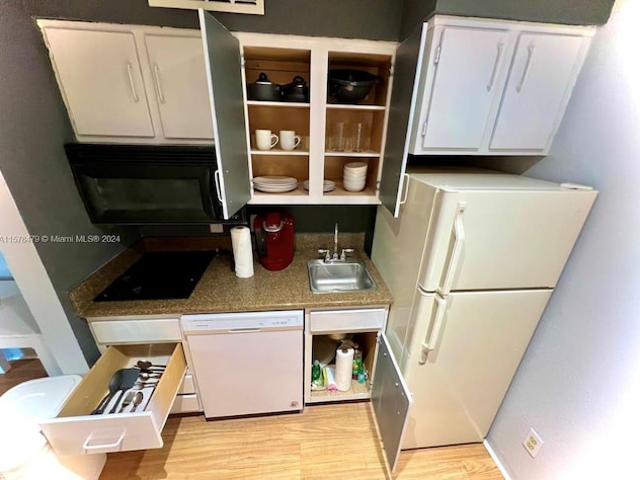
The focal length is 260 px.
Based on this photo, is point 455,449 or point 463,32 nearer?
point 463,32

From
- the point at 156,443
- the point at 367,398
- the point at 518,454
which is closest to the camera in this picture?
the point at 156,443

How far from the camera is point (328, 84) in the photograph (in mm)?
1370

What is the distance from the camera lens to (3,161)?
0.96 meters

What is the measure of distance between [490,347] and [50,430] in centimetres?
183

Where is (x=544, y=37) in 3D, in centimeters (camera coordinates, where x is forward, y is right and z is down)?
(107, 92, -83)

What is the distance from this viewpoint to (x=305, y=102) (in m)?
1.31

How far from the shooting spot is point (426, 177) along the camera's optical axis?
1.21m

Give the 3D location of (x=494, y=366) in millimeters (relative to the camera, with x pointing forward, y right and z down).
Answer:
(1311, 877, 633)

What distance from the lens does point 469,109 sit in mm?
1157

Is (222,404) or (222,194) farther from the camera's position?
(222,404)

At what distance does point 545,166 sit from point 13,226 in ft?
7.62

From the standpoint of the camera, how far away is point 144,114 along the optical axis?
1236 mm

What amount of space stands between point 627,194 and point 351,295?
1.14 meters

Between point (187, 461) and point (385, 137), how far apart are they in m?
2.04

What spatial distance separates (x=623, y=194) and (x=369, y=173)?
3.51 feet

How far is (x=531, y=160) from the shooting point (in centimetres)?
134

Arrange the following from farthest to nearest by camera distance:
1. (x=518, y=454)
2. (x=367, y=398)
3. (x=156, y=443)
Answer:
(x=367, y=398), (x=518, y=454), (x=156, y=443)

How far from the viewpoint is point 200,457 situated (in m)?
1.44

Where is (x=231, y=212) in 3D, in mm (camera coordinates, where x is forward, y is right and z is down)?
(1132, -384, -121)

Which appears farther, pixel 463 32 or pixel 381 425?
pixel 381 425

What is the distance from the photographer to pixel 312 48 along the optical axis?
119 centimetres

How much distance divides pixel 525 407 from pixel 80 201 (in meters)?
2.46
